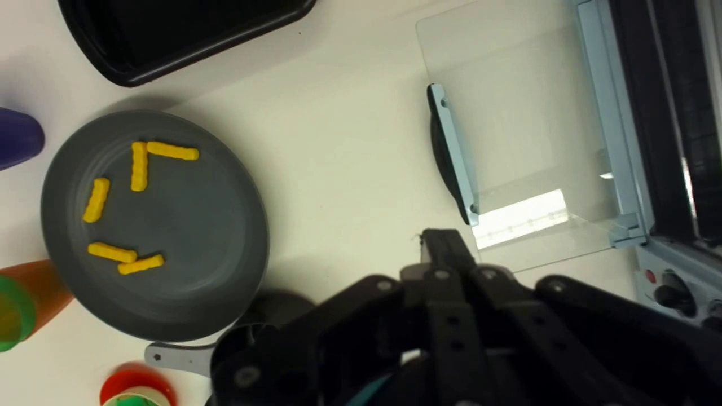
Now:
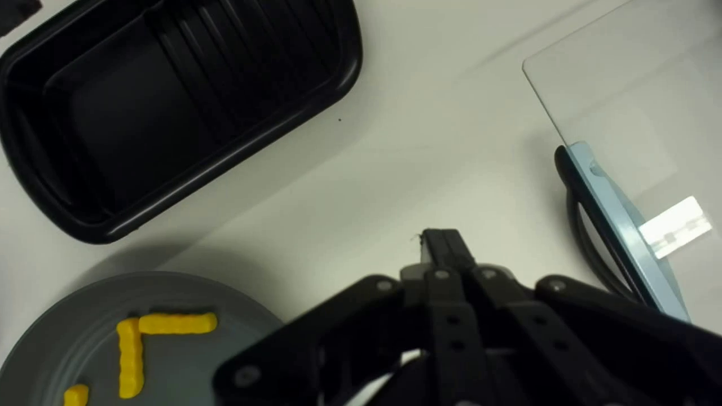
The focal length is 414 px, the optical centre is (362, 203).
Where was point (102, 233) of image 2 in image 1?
[126, 79]
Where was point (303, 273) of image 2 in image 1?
[260, 134]
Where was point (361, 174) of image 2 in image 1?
[308, 75]
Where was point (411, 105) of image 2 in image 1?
[350, 34]
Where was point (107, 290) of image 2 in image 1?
[128, 118]
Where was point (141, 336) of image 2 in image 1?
[147, 154]
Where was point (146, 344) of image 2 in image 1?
[150, 160]
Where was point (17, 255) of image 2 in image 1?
[62, 83]
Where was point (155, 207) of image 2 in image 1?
[166, 69]
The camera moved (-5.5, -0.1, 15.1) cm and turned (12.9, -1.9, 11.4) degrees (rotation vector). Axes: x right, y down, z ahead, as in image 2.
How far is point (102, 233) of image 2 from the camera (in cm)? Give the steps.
Same point in image 1: (126, 79)
Lens distortion: small
Without the rotation = (126, 79) rotated by (-12.9, 1.9, -11.4) degrees = (140, 221)
Parallax in x = 140 - 102 = 38 px
Pixels from centre = 140 - 362 = -222 px
Depth = (focal length * move right - pixels from centre * move ahead) / parallax = (414 * (-5.5) - (-222) * 15.1) / 38 = (-2277 - (-3352.2)) / 38 = 1075.2 / 38 = 28.3 cm
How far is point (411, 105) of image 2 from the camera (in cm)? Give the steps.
Same point in image 1: (350, 34)
Lens distortion: small
Without the rotation = (350, 34) rotated by (-12.9, 1.9, -11.4) degrees = (342, 139)
Parallax in x = 342 - 411 = -69 px
Pixels from centre = 342 - 362 = -20 px
Depth = (focal length * move right - pixels from centre * move ahead) / parallax = (414 * (-5.5) - (-20) * 15.1) / (-69) = (-2277 - (-302)) / (-69) = -1975 / (-69) = 28.6 cm
